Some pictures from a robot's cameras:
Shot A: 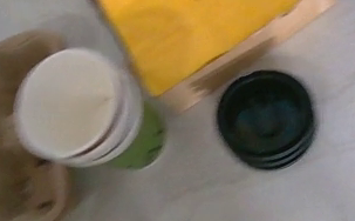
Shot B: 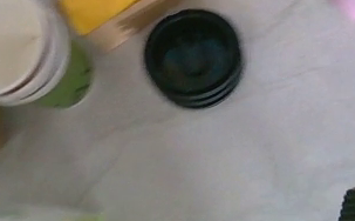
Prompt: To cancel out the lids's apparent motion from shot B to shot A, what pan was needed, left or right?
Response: Right

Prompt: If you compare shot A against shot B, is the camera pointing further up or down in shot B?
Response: Down

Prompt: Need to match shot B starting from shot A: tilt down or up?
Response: Down

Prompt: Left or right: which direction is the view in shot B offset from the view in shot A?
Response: Right

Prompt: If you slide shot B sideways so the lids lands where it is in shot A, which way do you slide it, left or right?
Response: Right

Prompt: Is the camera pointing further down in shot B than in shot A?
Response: Yes

